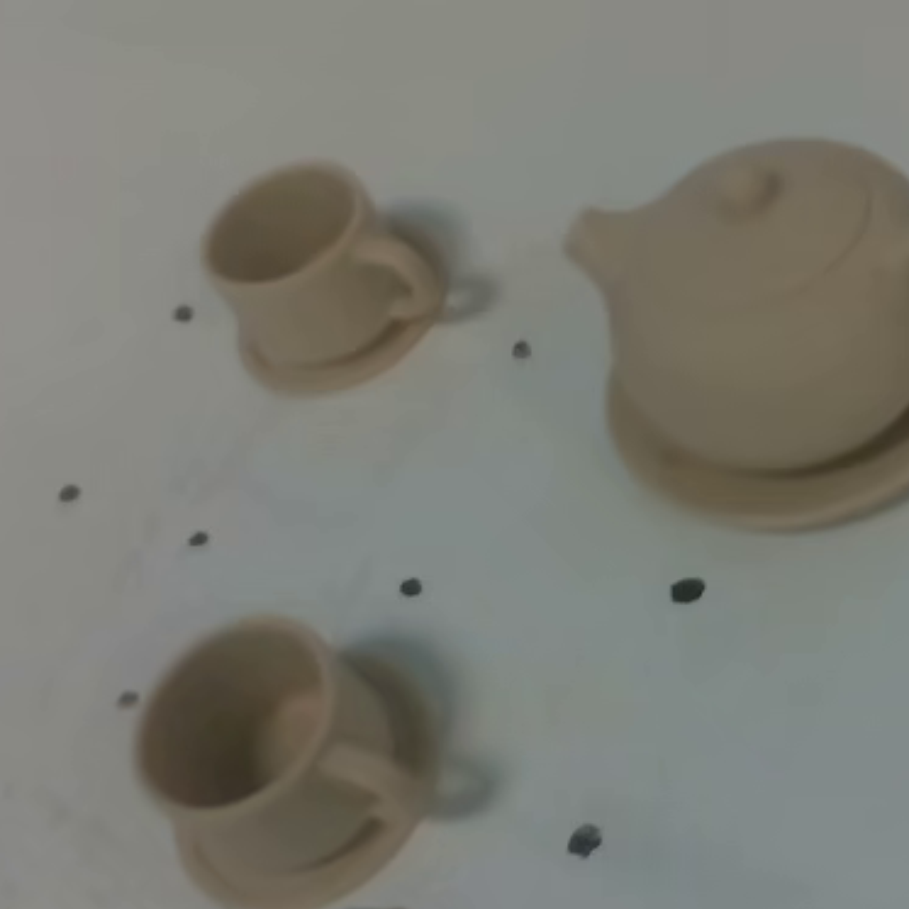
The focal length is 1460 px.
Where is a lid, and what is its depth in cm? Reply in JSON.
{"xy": [766, 213], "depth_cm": 34.9}
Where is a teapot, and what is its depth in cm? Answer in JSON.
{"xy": [778, 293], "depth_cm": 34.2}
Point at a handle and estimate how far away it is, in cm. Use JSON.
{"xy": [393, 254], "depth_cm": 44.0}
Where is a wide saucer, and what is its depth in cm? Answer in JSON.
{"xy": [300, 890], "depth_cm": 36.9}
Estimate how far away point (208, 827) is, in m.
0.347
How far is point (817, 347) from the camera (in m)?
0.345
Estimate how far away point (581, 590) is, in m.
0.398
